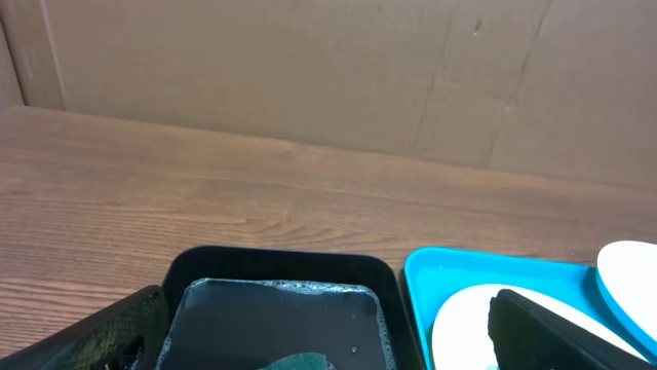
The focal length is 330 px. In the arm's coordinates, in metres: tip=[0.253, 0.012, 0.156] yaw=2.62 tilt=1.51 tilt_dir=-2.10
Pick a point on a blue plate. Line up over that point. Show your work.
Blue plate: pixel (443, 270)
Spot straight below the gripper: below the image
Error right in the image: about 0.151 m
Error up in the image: about 0.202 m
Image right, in the arm's axes = (cos(yaw), sin(yaw)) = (cos(2.62), sin(2.62)) = (-0.867, 0.498)
Image up, in the arm's axes = (-sin(yaw), cos(yaw)) = (-0.498, -0.867)
Move = error right * image right + error up * image up = 0.151 * (-0.867, 0.498) + 0.202 * (-0.498, -0.867) = (-0.232, -0.100) m
New position = tip + move = (0.253, 0.012) + (-0.232, -0.100) = (0.021, -0.088) m
Length of the move = sqrt((-0.232)^2 + (-0.100)^2) = 0.253 m
Already lined up (within 0.02 m)? 0.253 >= 0.02, so no
